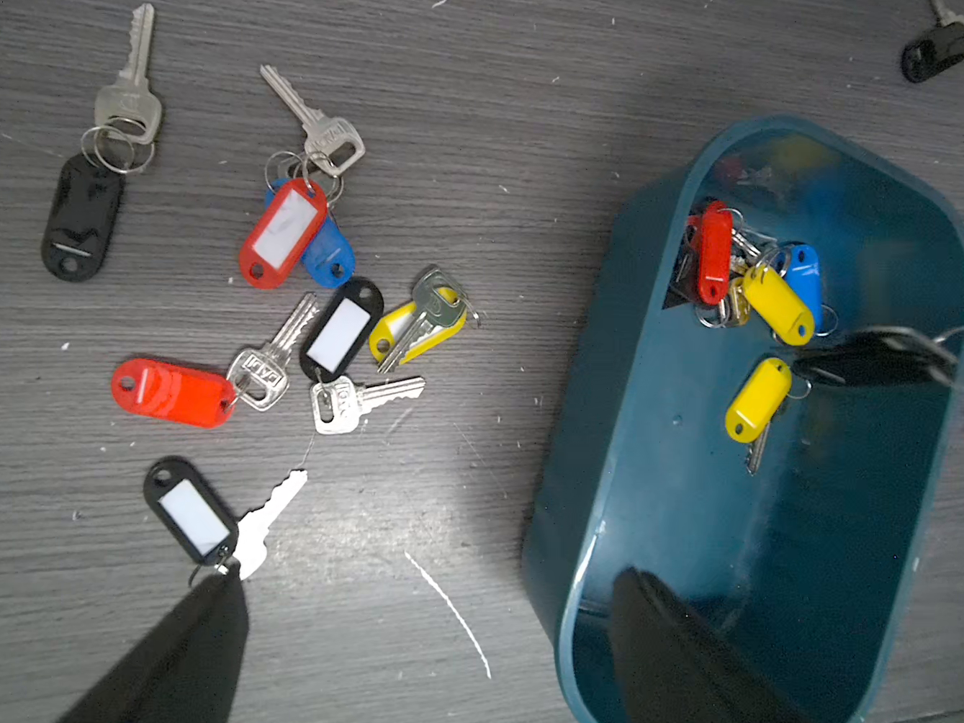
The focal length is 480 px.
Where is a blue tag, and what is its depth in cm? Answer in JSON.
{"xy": [327, 258], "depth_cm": 21.0}
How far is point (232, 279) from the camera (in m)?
0.21
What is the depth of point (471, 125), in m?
0.23
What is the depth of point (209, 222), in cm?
20.6
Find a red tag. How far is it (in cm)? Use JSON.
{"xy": [299, 209], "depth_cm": 20.2}
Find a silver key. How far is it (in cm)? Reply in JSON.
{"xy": [332, 135], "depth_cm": 21.2}
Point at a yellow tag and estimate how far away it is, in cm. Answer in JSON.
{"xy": [394, 320], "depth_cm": 22.4}
